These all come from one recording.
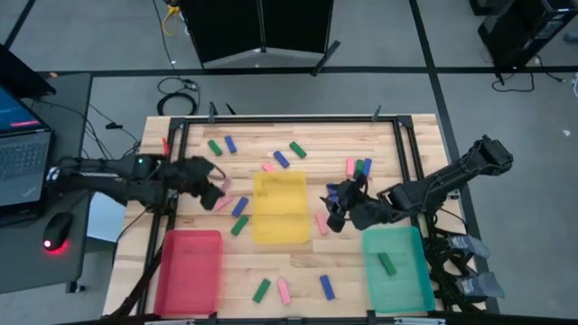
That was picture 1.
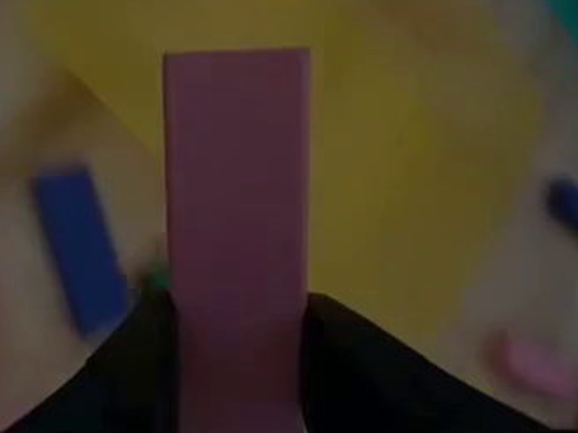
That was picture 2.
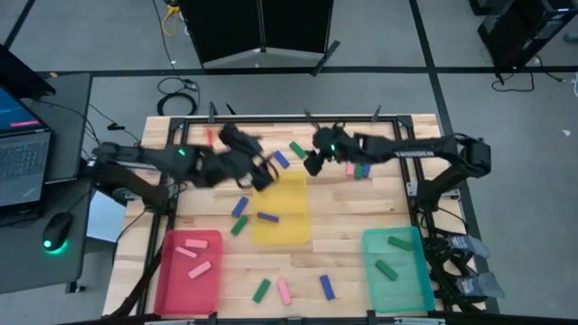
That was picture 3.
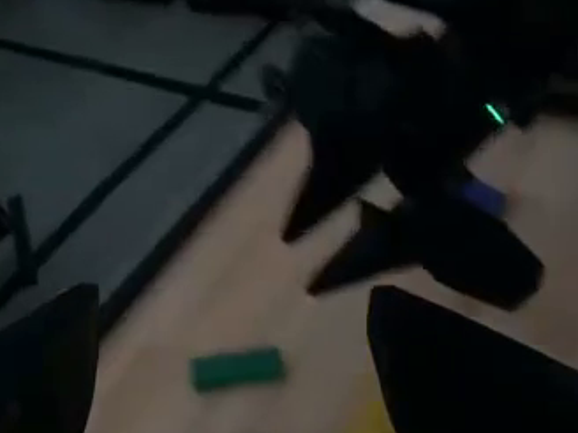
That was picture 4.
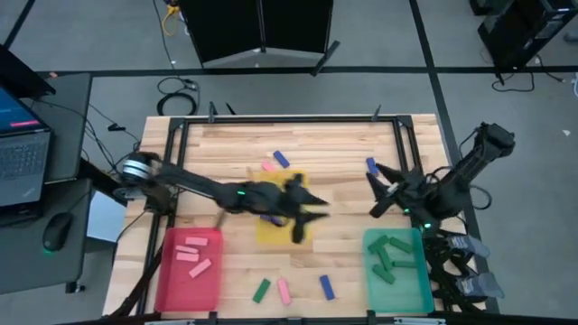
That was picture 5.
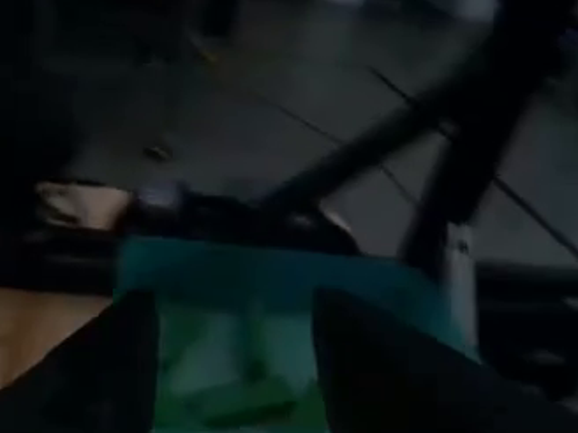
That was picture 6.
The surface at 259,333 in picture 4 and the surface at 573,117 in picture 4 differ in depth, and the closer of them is the surface at 259,333 in picture 4.
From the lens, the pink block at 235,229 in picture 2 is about 9 cm away.
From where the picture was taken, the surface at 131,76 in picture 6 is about 304 cm away.
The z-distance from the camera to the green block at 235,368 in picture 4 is 47 cm.
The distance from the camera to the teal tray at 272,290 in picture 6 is 48 cm.
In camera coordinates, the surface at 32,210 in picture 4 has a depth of 197 cm.
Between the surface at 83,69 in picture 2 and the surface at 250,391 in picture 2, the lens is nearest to the surface at 250,391 in picture 2.
